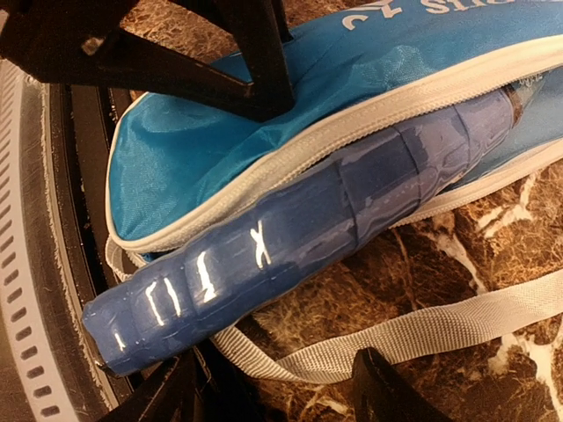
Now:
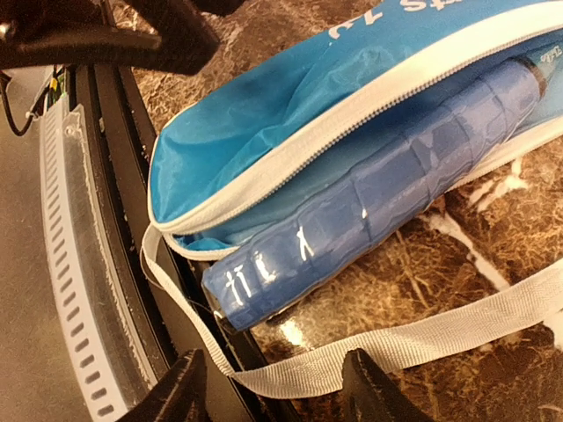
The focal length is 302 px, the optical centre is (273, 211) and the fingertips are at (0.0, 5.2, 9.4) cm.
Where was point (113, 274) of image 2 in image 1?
[62, 256]
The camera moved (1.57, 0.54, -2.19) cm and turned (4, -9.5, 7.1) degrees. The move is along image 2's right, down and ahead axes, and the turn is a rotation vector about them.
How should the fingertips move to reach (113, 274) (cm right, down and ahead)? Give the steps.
In image 1: (62, 256)
Lens distortion: too large to triangulate
Depth by eye: about 15.4 cm
Right of the camera: about -9.2 cm
Down from the camera: about 3.6 cm
Offset = (right, down, depth) - fingertips = (-9.2, 3.6, 15.4) - (0.0, 5.2, 9.4) = (-9.2, -1.6, 6.0) cm
Between the fingers? no
